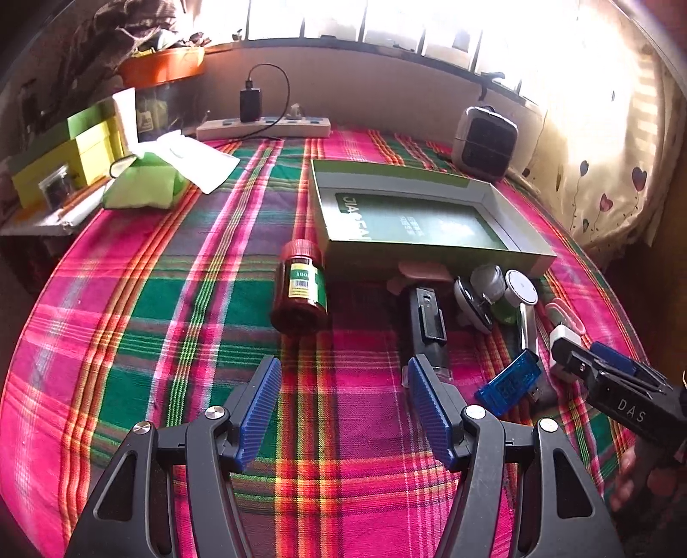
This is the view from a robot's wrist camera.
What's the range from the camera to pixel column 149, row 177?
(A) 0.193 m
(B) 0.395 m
(A) 0.193 m

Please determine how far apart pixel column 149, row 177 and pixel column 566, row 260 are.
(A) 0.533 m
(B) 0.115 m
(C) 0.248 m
(A) 0.533 m

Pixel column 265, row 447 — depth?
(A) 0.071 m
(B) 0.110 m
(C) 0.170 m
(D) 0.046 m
(B) 0.110 m

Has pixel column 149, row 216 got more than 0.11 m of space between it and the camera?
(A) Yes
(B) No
(A) Yes

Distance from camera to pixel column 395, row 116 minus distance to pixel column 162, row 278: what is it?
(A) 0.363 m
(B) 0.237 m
(A) 0.363 m

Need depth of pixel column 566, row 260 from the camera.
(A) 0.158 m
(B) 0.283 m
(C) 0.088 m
(B) 0.283 m

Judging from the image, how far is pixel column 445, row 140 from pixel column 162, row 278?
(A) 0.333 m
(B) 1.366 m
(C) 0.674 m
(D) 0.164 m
(C) 0.674 m

